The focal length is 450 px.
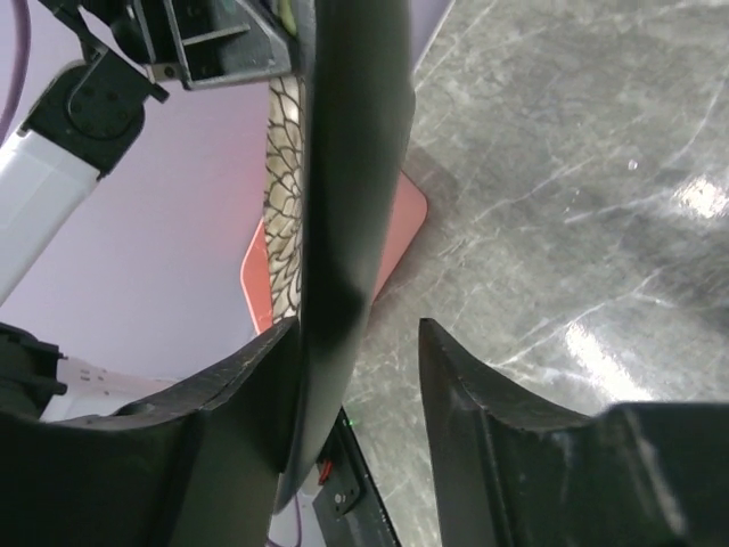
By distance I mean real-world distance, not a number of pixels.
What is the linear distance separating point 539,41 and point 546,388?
0.327 metres

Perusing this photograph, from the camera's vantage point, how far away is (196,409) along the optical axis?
0.073 meters

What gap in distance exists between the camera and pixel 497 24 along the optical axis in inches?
18.88

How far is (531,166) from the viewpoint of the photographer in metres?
0.420

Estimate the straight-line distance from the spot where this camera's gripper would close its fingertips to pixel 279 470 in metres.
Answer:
0.051

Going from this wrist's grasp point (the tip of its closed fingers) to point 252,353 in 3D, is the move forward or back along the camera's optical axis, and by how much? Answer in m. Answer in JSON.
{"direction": "back", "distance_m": 0.043}

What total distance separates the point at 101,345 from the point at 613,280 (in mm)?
763

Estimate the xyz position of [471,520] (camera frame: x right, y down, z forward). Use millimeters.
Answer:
(15, 39, 70)

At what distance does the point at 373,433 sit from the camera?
54.6 centimetres

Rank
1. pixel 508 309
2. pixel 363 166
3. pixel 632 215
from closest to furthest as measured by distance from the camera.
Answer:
pixel 363 166 < pixel 632 215 < pixel 508 309

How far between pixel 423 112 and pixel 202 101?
0.277 m

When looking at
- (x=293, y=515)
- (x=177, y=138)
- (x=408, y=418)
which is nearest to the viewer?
(x=408, y=418)

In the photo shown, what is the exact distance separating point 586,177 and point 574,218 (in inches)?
1.40

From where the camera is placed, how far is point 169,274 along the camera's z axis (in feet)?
2.322

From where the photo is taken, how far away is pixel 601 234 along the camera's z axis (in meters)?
0.358

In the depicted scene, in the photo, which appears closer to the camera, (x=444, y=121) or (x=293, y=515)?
(x=444, y=121)

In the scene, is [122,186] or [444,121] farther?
[122,186]

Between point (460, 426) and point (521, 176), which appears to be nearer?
point (460, 426)

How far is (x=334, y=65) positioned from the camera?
96 millimetres

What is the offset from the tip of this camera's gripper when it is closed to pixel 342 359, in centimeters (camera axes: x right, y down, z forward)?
(-0.4, 0.9, -1.0)

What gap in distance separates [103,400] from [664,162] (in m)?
0.510

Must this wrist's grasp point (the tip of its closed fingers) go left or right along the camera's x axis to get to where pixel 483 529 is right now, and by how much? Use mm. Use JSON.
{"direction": "right", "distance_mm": 22}

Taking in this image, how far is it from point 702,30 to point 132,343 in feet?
2.776

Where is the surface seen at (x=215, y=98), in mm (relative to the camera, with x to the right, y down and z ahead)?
(-198, -217, 563)

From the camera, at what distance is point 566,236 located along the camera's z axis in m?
0.381

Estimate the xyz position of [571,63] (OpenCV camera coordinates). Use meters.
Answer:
(0.179, -0.187, 0.401)

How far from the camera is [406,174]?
1.810 ft
